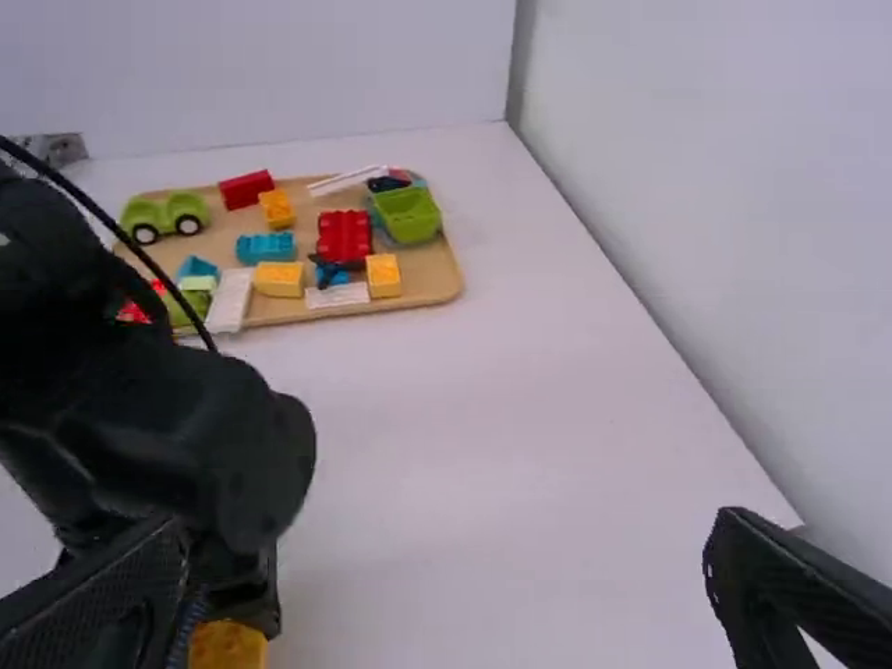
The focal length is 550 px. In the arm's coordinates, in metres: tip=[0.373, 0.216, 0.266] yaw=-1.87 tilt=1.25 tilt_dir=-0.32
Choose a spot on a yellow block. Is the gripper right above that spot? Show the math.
Yellow block: pixel (226, 646)
Spot straight below the gripper: below the image
Gap right in the image ≈ -0.114 m
Gap up in the image ≈ 0.055 m
Image right, in the arm's axes = (cos(yaw), sin(yaw)) = (cos(-1.87), sin(-1.87)) = (-0.295, -0.956)
Image up, in the arm's axes = (-sin(yaw), cos(yaw)) = (0.956, -0.295)
Move = gap right · image right + gap up · image up = -0.114 · (-0.295, -0.956) + 0.055 · (0.956, -0.295) = (0.086, 0.093) m
Target = tip + move = (0.373, 0.216) + (0.086, 0.093) = (0.459, 0.309) m
Distance to move = √(0.086² + 0.093²) = 0.127 m
Lined up (within 0.02 m)? 0.127 ≥ 0.02, so no
